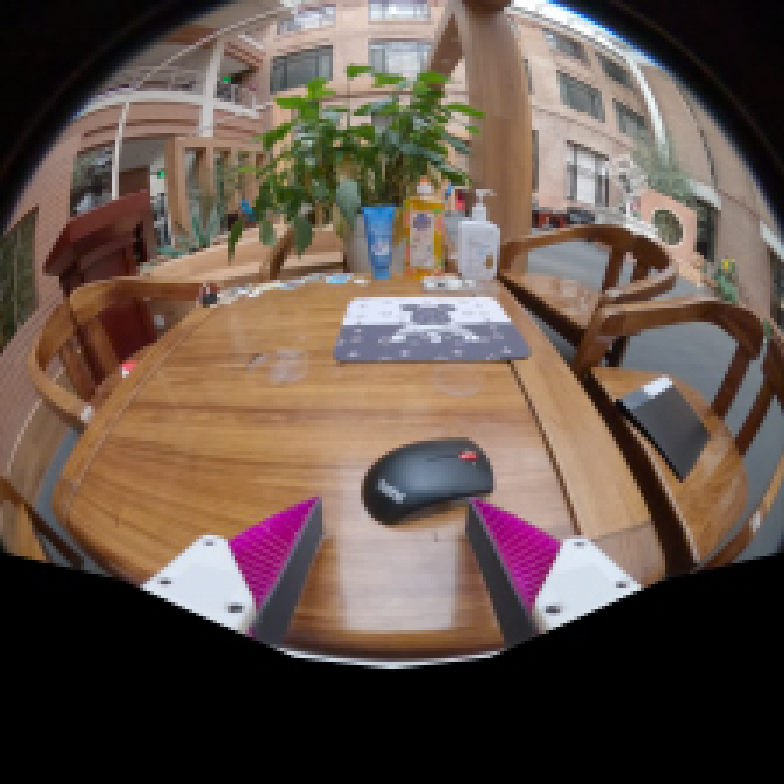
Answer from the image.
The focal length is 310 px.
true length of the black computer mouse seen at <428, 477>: 3.7 inches
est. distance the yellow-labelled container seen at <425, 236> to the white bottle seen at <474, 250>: 4.1 inches
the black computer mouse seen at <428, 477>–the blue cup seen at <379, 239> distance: 20.6 inches
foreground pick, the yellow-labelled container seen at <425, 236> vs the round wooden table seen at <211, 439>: the round wooden table
